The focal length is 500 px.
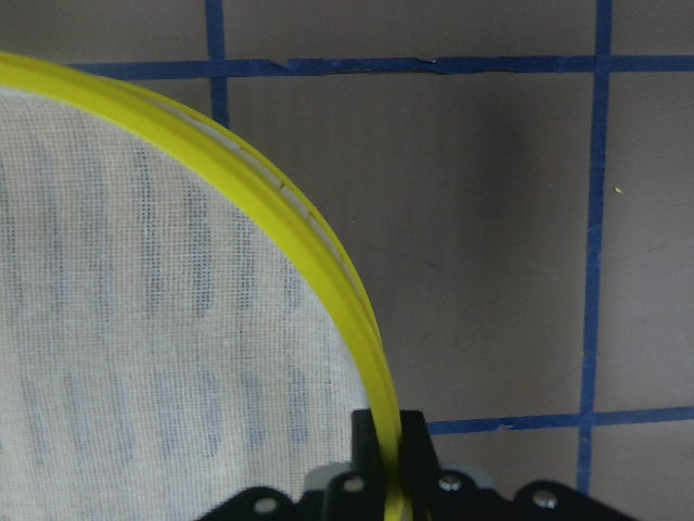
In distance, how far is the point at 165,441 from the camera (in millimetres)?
185

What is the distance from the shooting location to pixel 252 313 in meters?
0.168

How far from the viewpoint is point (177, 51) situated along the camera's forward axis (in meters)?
0.295

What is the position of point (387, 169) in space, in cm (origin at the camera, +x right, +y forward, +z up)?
(2.4, 31.4, 5.6)

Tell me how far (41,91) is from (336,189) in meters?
0.220

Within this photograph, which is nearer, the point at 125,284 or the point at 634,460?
the point at 125,284

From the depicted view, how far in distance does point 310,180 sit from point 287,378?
0.169 meters

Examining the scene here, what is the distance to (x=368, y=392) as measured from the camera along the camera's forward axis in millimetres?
115

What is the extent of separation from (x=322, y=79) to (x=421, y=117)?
0.210 feet

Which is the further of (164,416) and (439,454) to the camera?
(439,454)

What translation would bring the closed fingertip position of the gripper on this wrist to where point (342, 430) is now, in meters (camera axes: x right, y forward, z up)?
(-0.014, 0.002, 0.003)

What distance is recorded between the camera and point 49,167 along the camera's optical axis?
158mm

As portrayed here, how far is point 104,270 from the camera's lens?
0.563ft

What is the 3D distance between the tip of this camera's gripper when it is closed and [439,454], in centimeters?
21.1

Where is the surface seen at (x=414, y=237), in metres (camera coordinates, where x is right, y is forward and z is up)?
(0.042, 0.323, 0.015)

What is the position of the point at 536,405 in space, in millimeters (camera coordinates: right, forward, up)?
(129, 348, -100)

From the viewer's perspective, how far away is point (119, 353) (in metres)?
0.180

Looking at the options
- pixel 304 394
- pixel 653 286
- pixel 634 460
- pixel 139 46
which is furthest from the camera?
pixel 634 460

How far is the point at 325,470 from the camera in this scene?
0.127m

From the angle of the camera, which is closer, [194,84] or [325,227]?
[325,227]

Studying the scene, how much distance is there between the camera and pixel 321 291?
11.0cm

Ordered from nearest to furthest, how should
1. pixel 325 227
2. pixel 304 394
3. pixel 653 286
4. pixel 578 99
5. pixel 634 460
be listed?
1. pixel 325 227
2. pixel 304 394
3. pixel 578 99
4. pixel 653 286
5. pixel 634 460

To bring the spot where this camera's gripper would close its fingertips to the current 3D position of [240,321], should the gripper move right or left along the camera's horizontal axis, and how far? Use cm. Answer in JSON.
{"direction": "left", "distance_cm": 4.9}

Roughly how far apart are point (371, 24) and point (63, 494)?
0.280 meters

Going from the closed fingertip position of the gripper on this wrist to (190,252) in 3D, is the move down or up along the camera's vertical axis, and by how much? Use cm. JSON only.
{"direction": "up", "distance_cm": 6.0}

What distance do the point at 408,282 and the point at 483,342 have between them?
0.066 m

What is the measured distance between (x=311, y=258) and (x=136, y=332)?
10.0 centimetres
